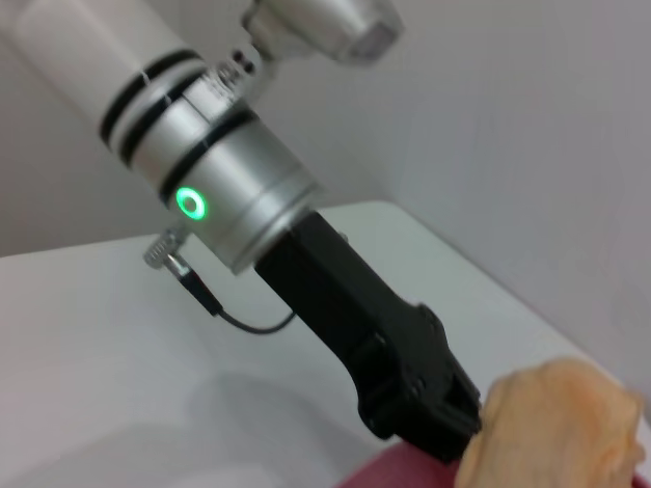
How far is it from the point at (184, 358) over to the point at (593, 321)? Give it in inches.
13.3 in
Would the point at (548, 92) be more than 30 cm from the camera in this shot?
yes
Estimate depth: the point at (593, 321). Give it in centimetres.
52.7 cm
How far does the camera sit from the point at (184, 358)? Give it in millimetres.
498 mm
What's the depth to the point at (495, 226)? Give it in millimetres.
614 mm
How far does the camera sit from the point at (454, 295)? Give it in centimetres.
60.7 cm
